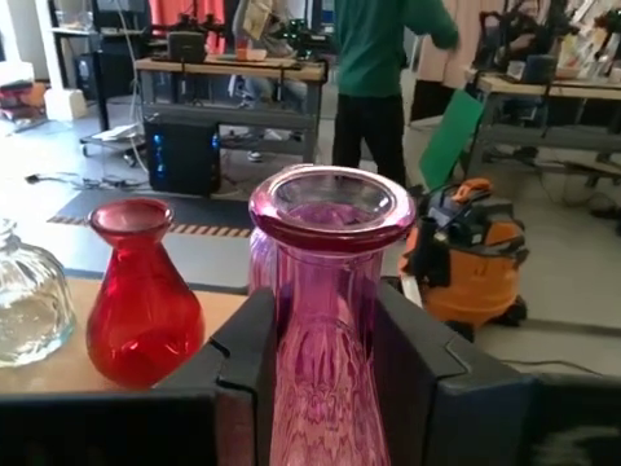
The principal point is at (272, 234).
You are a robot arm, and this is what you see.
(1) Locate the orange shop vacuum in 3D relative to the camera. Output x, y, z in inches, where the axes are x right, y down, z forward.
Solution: (27.8, 3.2, 62.4)
